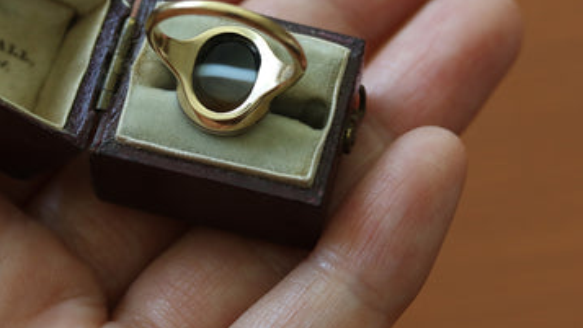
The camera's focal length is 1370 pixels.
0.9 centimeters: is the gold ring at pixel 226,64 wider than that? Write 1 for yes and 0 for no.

1

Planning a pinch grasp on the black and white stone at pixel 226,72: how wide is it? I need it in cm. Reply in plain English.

That'd be about 0.8 centimeters.

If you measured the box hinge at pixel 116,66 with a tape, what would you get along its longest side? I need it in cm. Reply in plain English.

My estimate is 1.3 centimeters.

